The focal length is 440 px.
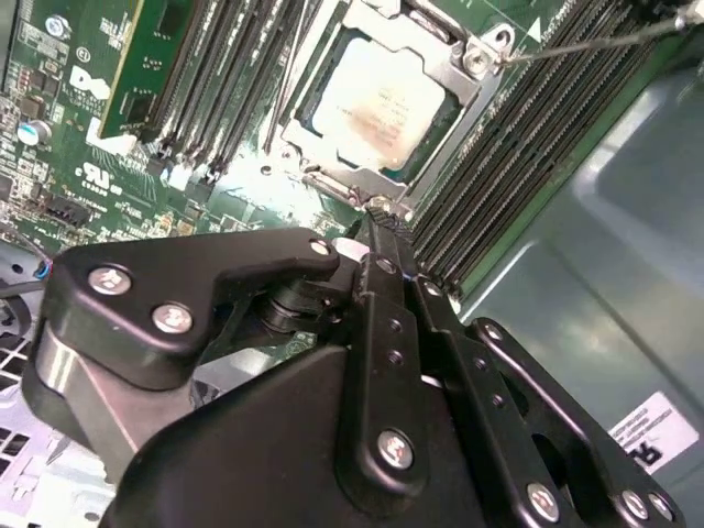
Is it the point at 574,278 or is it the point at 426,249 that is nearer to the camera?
the point at 574,278

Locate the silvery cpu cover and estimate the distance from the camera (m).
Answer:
(414, 108), 0.174 m

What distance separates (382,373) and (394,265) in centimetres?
6.1

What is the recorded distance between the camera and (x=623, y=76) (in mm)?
174

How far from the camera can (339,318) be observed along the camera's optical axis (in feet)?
0.376

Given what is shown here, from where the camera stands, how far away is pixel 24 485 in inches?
7.48

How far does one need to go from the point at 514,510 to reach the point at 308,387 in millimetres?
36

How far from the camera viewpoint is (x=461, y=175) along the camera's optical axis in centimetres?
19.3

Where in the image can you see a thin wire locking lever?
(616,42)

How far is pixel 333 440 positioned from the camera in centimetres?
6.8

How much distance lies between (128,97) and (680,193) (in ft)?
0.635

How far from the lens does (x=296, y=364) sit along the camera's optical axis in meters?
0.079

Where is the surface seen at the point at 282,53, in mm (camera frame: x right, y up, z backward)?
(-26, 81, -169)

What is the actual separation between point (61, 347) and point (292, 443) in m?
0.039

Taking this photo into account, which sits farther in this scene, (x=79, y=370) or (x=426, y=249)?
(x=426, y=249)

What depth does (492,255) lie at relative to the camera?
214 mm

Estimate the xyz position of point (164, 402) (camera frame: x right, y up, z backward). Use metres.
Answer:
(-0.029, -0.022, -0.067)

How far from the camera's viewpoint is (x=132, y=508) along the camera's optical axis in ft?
0.157

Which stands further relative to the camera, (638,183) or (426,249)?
(426,249)
